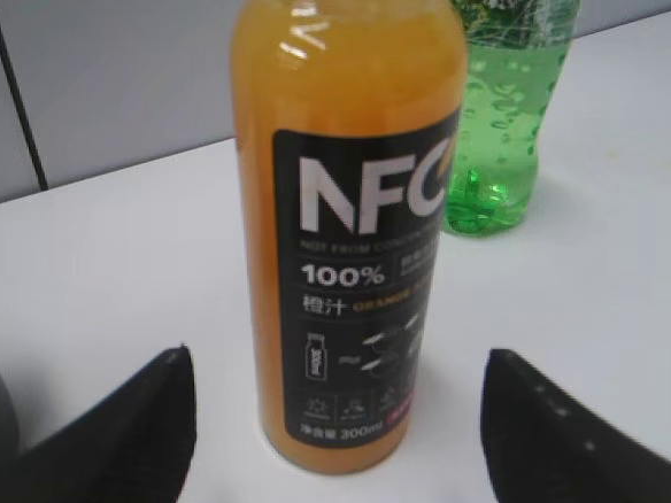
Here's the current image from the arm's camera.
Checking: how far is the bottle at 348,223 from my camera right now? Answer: 12.3 cm
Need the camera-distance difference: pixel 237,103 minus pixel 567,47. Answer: -10.7 cm
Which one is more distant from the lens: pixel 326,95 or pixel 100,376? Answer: Pixel 100,376
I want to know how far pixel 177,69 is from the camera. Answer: 32.9 cm
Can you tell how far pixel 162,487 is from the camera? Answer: 10.2 cm
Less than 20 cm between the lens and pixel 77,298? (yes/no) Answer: No
